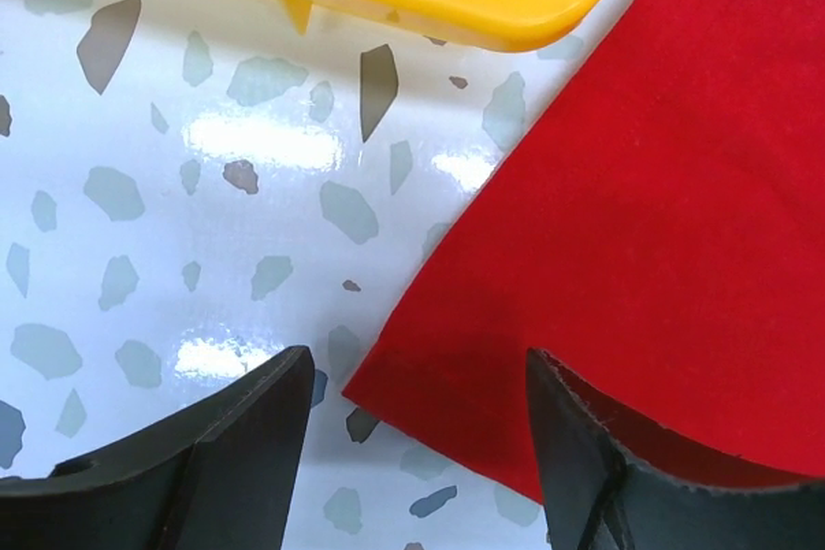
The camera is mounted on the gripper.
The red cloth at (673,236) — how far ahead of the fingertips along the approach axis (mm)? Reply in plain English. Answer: Along the tool axis, the red cloth at (673,236) sits beyond the tool tip by 34 mm.
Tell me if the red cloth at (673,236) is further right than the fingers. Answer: Yes.
